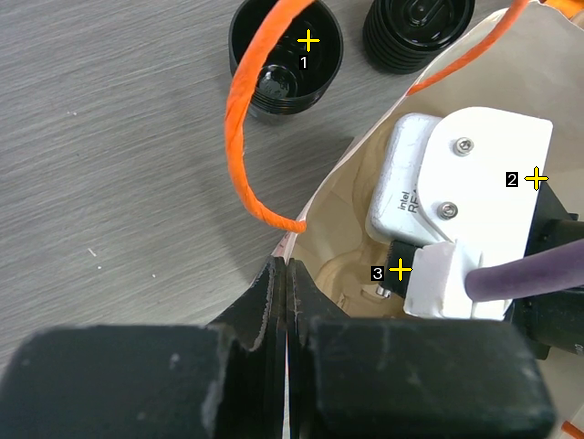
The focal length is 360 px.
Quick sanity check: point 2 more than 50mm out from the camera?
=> Yes
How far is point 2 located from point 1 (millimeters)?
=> Approximately 265mm.
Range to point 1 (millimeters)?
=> Maybe 312mm.
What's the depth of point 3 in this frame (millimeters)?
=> Somewhere near 106mm.
